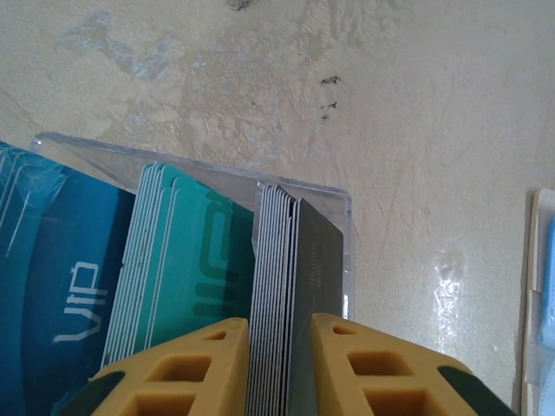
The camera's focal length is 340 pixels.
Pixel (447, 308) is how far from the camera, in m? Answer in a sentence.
The depth of pixel (447, 308) is 0.163 m.
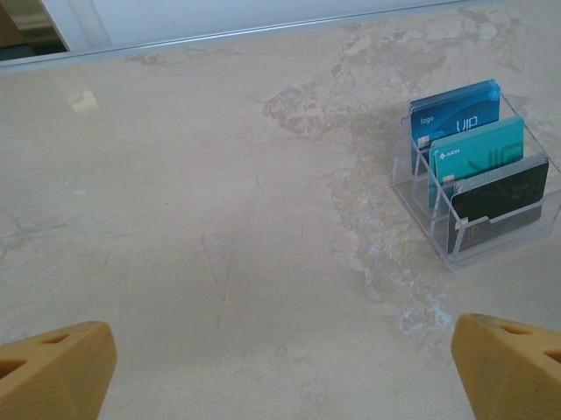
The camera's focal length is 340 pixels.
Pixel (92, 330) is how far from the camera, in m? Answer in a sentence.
The depth of pixel (92, 330) is 0.086 m.
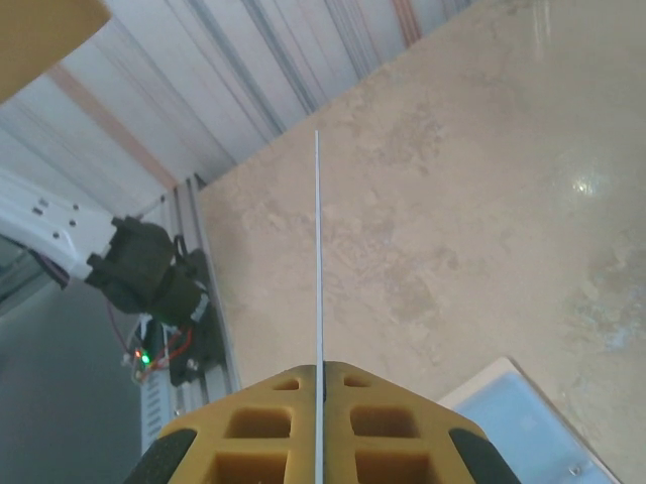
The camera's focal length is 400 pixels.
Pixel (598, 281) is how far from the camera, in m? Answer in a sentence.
The depth of pixel (598, 281) is 0.318 m.
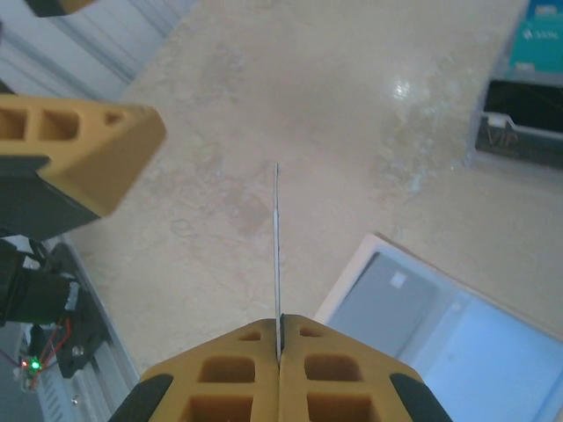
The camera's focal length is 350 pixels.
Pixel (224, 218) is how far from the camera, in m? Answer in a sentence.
The depth of pixel (224, 218) is 0.376 m.
